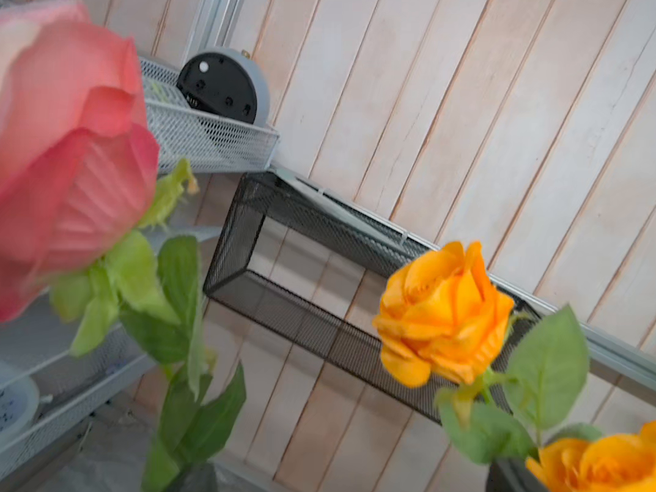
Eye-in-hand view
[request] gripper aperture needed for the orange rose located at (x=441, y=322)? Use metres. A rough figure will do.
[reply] 0.06 metres.
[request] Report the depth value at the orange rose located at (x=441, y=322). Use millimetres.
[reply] 179 millimetres.
